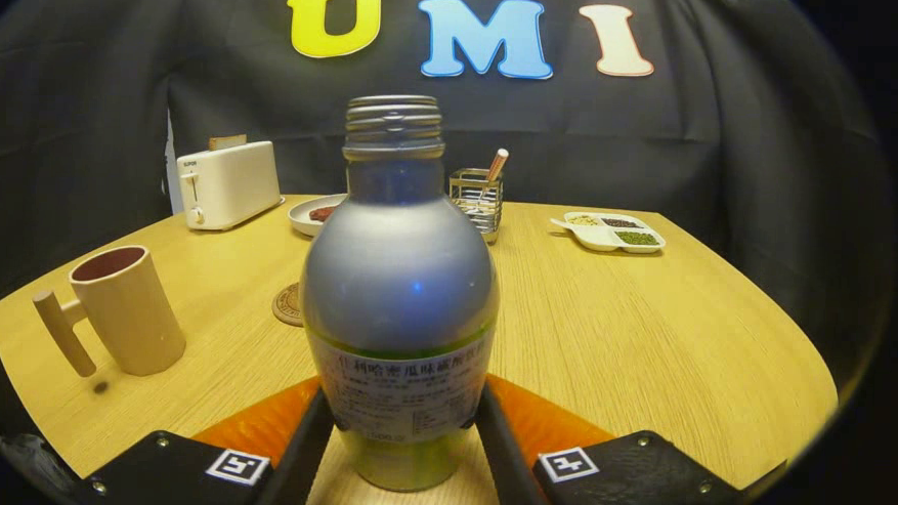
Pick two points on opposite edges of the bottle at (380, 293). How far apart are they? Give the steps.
Actual span ≈ 5.6 cm
Edges: (301, 293), (498, 293)
Span in the image = 498 - 301 = 197 px
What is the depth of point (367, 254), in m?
0.08
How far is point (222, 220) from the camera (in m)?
0.55
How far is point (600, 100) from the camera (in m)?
0.61
